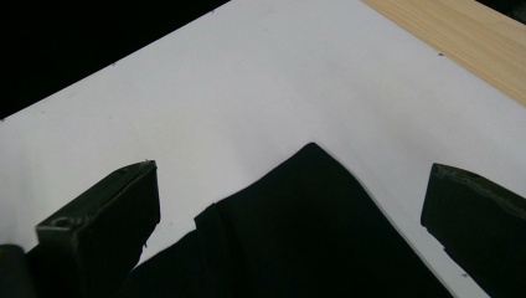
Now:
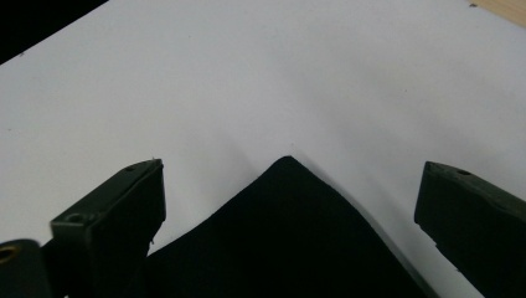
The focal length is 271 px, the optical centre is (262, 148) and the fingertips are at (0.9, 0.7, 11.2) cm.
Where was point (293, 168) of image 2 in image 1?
[315, 150]
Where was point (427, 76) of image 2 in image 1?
[405, 98]
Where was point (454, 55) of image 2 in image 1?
[425, 86]
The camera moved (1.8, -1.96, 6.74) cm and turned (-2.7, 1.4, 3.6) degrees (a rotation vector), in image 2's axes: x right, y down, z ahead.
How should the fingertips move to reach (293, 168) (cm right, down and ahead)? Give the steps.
Match in image 1: (315, 150)
Lens distortion: small
With the camera's turn undone = (315, 150) rotated by (2.7, -1.4, -3.6) degrees = (308, 134)
Parallax in y = 134 − 168 = -34 px
Pixels from centre = 134 − 148 = -14 px
Depth = (focal length × move down − pixels from centre × move ahead) ÷ parallax = (271 × (-1.96) − (-14) × 6.74) ÷ (-34) = (-531.16 − (-94.36)) ÷ (-34) = -436.8 ÷ (-34) = 12.8 cm
Right of the camera = (x − centre x) × depth ÷ focal length = (293 − 262) × 12.8 ÷ 271 = 1.5 cm
Down from the camera = (y − centre y) × depth ÷ focal length = (168 − 148) × 12.8 ÷ 271 = 0.9 cm
From the fingertips = (right, down, depth) − fingertips = (1.5, 0.9, 12.8) − (0.9, 0.7, 11.2) = (0.6, 0.2, 1.6) cm
Is that point where the fingertips would close? maybe
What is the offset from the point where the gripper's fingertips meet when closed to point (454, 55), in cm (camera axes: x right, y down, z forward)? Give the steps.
Match in image 1: (425, 86)
Lens distortion: small
With the camera's turn undone = (425, 86) rotated by (2.7, -1.4, -3.6) degrees = (414, 63)
Parallax in x = 414 − 454 = -40 px
Pixels from centre = 414 − 262 = 152 px
Depth = (focal length × move right − pixels from centre × move ahead) ÷ parallax = (271 × 1.8 − 152 × 6.74) ÷ (-40) = (487.8 − 1024.48) ÷ (-40) = -536.68 ÷ (-40) = 13.4 cm
Right of the camera ≈ 9.6 cm
Down from the camera ≈ -4.7 cm
From the fingertips = (right, down, depth) − fingertips = (9.6, -4.7, 13.4) − (0.9, 0.7, 11.2) = (8.7, -5.4, 2.2) cm
Is that point where the fingertips would close? no
